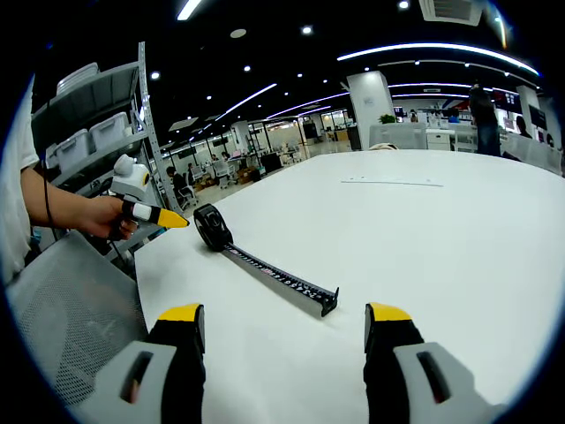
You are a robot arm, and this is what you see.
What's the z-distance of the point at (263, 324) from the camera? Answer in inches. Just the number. 6.7
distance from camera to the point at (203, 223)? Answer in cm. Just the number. 32.6
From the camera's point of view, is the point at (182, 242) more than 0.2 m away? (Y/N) Y.
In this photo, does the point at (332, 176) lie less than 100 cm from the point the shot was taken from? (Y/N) Y.
